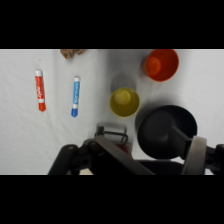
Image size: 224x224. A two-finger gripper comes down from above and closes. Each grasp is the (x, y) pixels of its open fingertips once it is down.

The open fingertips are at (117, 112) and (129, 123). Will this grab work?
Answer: No

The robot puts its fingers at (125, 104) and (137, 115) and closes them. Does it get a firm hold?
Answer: Yes

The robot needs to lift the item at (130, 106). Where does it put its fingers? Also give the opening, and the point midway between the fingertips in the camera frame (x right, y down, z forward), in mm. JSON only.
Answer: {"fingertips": [[114, 115], [140, 96]], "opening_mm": 90, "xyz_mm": [43, -21, 350]}

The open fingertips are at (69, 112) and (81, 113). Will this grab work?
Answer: No

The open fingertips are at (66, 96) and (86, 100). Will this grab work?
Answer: Yes

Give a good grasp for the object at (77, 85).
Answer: [[70, 96], [82, 98]]

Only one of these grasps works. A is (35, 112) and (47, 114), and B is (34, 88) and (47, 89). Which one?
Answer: B

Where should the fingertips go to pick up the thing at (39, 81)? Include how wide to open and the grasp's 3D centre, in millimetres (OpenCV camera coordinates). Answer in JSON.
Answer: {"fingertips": [[35, 91], [47, 91]], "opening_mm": 37, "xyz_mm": [-215, -67, 367]}

